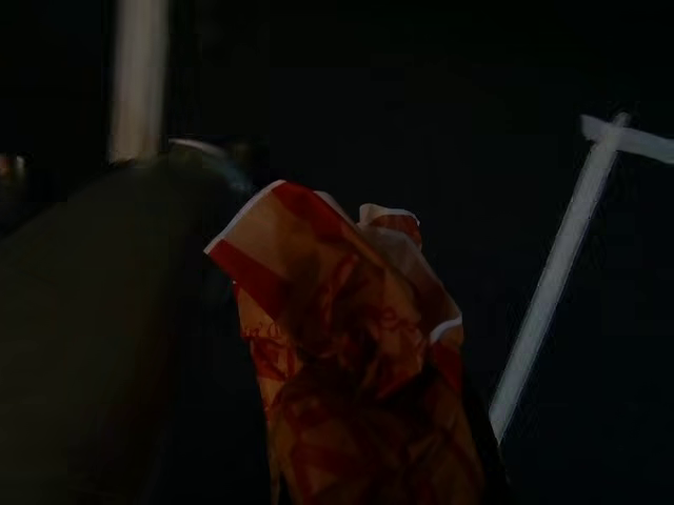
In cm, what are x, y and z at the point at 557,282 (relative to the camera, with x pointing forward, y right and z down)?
(63.2, 33.3, 5.2)

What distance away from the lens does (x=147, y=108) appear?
0.455 meters

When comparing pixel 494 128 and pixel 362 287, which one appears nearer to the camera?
pixel 362 287

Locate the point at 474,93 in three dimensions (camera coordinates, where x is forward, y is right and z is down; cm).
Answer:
(57.8, 19.1, -21.1)

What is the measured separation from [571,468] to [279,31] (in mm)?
795

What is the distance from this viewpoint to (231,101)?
0.548 metres

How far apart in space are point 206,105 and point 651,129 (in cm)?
62.1

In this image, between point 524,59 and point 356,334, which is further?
point 524,59

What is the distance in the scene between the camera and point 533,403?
661 mm

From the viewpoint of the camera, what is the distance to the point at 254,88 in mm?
551

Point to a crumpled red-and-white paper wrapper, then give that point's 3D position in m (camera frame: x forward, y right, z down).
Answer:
(354, 368), at (0.074, 0.003, 0.021)

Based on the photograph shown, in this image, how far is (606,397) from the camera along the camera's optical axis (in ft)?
2.196

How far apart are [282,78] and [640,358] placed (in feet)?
2.248

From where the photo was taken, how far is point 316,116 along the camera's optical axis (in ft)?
1.854

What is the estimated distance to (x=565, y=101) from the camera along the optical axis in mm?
590

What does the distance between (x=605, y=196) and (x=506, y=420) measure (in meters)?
0.369

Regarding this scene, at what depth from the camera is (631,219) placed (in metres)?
0.625

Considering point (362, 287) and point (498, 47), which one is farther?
point (498, 47)
